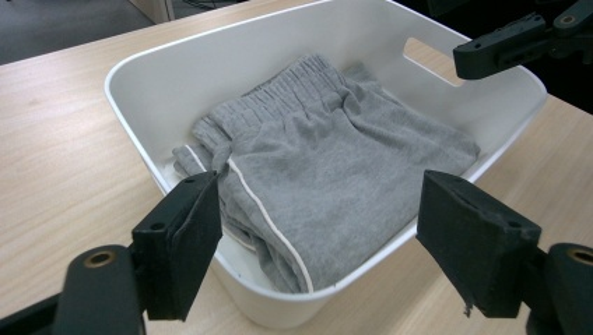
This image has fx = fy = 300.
depth of the point at (x=99, y=119) relative to the point at (x=410, y=201), how much more
Answer in metres. No need to be exact. Leave out the unit.
Answer:
0.05
Let me know the depth of the point at (x=143, y=284). Answer in metres. No need to be exact. Leave out the unit.
Answer:
0.07
Can you tell how much farther the camera is from the point at (x=28, y=55) than from the point at (x=385, y=113) (metres)? No need to be exact. Leave out the unit.
Answer:
1.18
Can you tell how far the point at (x=499, y=233) is from the camera (metres)? No need to be exact. Leave out the unit.
Answer:
0.06
depth from camera for the point at (x=399, y=208)
Answer in metres. No need to be exact. Leave out the unit.
Answer:
0.23
